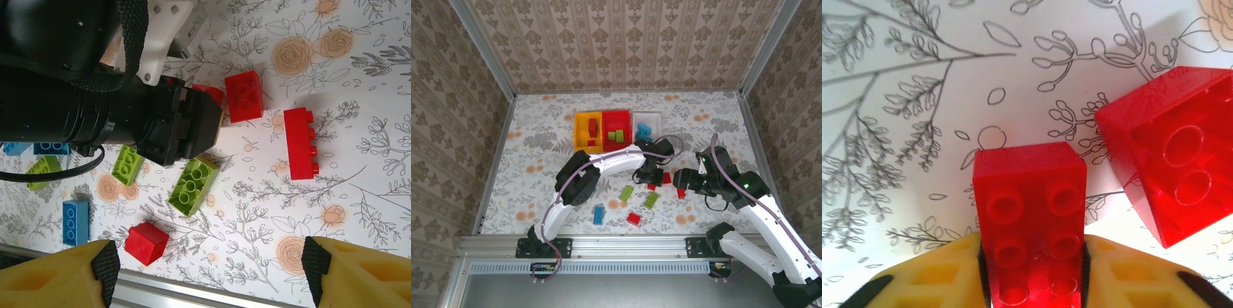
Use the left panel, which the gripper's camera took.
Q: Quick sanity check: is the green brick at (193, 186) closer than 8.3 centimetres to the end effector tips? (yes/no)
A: no
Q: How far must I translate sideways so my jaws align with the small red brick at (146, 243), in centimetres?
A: left: 7 centimetres
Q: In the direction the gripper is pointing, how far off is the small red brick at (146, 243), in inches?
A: ~6 inches
